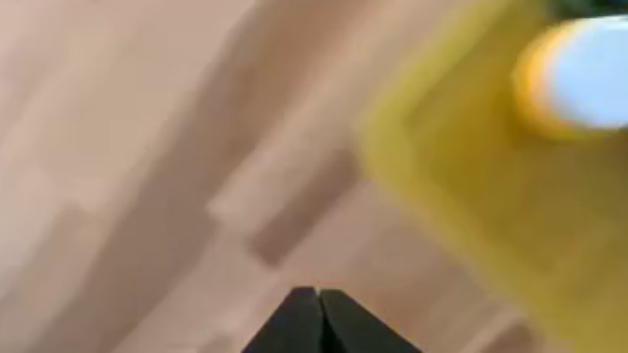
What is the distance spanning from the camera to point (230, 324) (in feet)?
0.922

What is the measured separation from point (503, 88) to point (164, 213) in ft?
0.532

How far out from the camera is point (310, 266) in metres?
0.271

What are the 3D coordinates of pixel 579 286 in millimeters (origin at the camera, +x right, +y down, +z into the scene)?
(108, 45, 249)

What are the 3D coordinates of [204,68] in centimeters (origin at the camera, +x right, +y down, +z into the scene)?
(-5.1, -5.0, 27.4)

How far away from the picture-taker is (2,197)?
0.988 ft

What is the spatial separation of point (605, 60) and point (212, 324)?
0.206 m

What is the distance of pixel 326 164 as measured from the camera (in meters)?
0.266

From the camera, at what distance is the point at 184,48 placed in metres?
0.275

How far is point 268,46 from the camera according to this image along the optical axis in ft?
0.878

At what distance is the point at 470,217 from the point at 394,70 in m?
0.070

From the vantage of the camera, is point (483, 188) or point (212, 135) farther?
point (212, 135)

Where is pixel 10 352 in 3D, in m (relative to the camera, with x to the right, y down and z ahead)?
(-0.170, 0.098, 0.308)

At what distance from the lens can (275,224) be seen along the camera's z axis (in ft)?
0.895

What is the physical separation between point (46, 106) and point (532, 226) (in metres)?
0.236

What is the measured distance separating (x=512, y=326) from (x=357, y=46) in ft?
0.448

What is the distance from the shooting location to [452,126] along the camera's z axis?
0.834ft

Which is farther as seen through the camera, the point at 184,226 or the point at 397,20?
the point at 184,226

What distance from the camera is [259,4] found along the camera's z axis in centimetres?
26.7

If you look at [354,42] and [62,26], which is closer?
[354,42]

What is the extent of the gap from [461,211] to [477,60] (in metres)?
0.062
